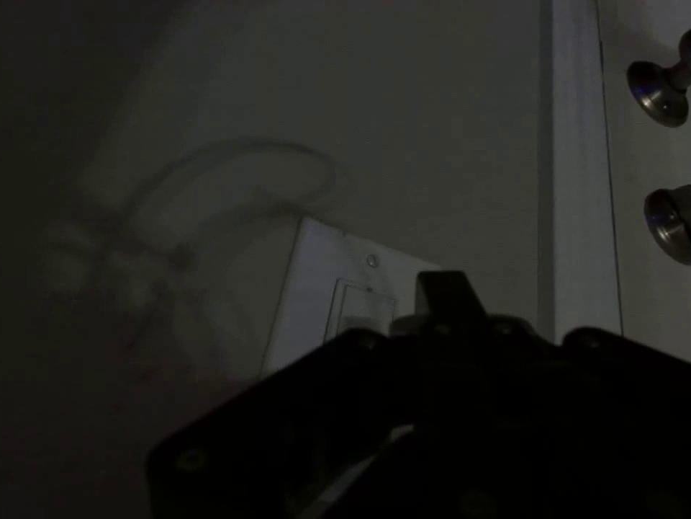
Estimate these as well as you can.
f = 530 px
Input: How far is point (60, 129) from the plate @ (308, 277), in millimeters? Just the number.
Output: 131
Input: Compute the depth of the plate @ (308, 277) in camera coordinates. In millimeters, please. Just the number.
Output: 261
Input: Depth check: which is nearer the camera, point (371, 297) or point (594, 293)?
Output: point (371, 297)
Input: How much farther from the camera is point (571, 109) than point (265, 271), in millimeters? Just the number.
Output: 134
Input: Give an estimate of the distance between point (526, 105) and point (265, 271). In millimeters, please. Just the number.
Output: 234
